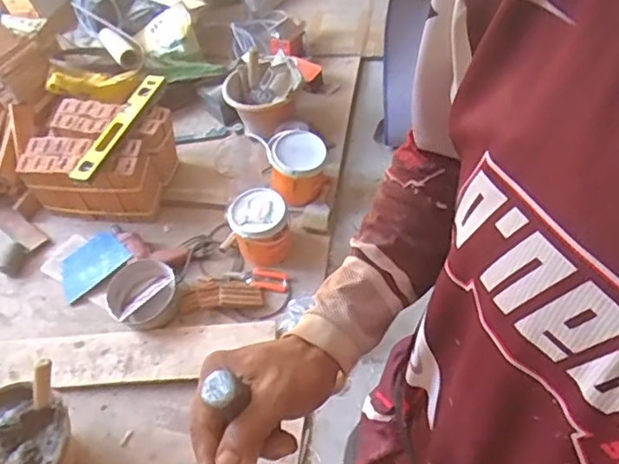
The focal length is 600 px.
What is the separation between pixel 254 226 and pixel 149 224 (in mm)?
403

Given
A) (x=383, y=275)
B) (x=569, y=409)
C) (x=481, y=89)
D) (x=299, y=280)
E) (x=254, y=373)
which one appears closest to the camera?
(x=569, y=409)

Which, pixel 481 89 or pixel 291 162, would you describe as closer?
pixel 481 89

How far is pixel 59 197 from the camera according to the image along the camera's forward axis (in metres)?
1.733

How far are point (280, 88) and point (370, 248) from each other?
4.616 feet

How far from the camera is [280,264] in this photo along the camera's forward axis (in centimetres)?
165.4

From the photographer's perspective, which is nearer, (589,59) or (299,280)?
(589,59)

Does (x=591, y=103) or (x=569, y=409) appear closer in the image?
(x=591, y=103)

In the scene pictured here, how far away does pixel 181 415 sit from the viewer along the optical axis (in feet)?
4.752

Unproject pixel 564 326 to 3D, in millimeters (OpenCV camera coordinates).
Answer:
(103, 38, 241)

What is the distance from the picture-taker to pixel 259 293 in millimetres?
1606

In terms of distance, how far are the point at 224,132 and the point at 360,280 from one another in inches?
63.95

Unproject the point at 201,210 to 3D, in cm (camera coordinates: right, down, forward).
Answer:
(-32.9, -6.4, 180.9)

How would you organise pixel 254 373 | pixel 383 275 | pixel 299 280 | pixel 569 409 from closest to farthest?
pixel 569 409 < pixel 254 373 < pixel 383 275 < pixel 299 280

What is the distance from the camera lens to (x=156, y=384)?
1.470m

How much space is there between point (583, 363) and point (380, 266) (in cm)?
22.0

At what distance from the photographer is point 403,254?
459mm

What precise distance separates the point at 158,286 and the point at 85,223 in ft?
1.247

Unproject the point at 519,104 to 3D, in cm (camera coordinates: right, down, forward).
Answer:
(9.1, -5.5, 25.7)

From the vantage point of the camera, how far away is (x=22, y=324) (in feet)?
5.275

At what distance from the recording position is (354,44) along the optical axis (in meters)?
2.198

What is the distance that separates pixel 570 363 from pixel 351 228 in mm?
1507

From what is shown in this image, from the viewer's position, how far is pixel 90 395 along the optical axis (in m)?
1.469
